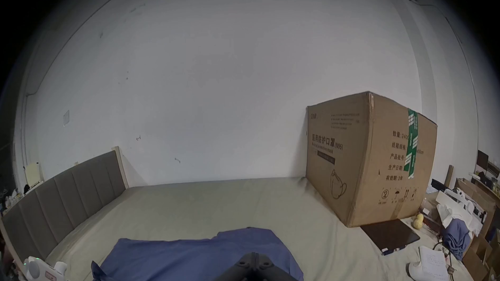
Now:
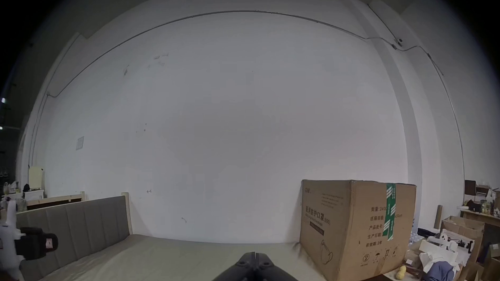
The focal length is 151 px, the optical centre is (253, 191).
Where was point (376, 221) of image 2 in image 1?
[398, 150]
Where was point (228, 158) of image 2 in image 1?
[220, 86]
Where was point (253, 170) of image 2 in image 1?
[249, 96]
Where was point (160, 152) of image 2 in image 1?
[145, 95]
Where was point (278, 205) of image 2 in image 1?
[281, 134]
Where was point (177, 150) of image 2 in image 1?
[163, 88]
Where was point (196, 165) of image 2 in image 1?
[184, 99]
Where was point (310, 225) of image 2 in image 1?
[318, 154]
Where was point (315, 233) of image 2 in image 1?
[324, 163]
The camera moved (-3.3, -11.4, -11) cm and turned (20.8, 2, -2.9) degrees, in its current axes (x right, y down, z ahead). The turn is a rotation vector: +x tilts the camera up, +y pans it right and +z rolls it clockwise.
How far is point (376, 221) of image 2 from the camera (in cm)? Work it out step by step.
In image 1: (398, 150)
Lens distortion: too large to triangulate
Estimated depth ≈ 51.8 cm
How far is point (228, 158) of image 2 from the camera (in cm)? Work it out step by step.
In image 1: (220, 86)
Lens distortion: too large to triangulate
Estimated depth ≈ 109.7 cm
